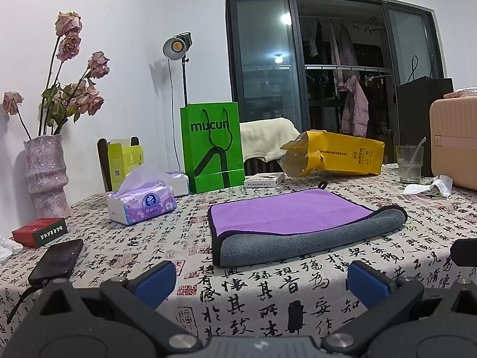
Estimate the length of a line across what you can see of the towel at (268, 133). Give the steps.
True size ≈ 27.6 cm
Edge pixels: (267, 119), (272, 160)
Size in the image = √((272 − 267)² + (160 − 119)²) = 41 px
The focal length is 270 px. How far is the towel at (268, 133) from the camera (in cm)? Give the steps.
Depth = focal length × true size ÷ size in the image = 270 × 27.6 ÷ 41 = 181.8 cm
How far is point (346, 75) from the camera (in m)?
3.160
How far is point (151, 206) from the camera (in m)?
0.549
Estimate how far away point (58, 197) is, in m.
0.587
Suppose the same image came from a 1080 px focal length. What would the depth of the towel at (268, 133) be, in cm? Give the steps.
Depth = focal length × true size ÷ size in the image = 1080 × 27.6 ÷ 41 = 727.0 cm
